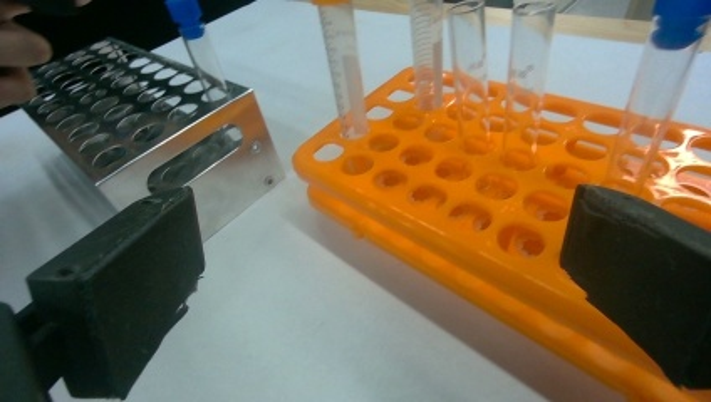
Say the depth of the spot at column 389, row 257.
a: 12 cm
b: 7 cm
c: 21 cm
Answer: c
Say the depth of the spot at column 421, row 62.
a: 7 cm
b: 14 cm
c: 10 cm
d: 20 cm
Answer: d
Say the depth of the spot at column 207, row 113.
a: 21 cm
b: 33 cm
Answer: a
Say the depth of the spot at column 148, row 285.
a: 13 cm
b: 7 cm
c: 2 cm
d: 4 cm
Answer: b
